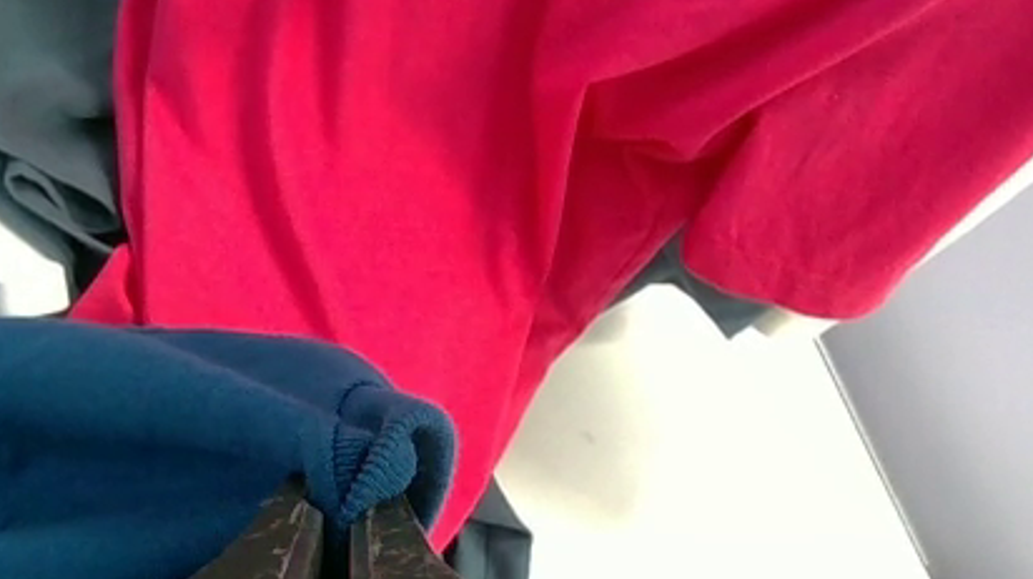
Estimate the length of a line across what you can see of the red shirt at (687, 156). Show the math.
Real size: about 34.2 cm
Endpoints: (124, 156), (1029, 156)
Apparent size = 1029 - 124 = 905 px
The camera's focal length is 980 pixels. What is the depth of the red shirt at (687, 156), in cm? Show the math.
Distance from the camera = focal length * real size / apparent size = 980 * 34.2 / 905 = 37.0 cm
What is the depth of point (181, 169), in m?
0.39
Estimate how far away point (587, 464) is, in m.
0.52
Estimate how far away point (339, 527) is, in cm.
12.5
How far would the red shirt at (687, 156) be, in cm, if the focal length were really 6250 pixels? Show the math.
Distance from the camera = focal length * real size / apparent size = 6250 * 34.2 / 905 = 236.2 cm
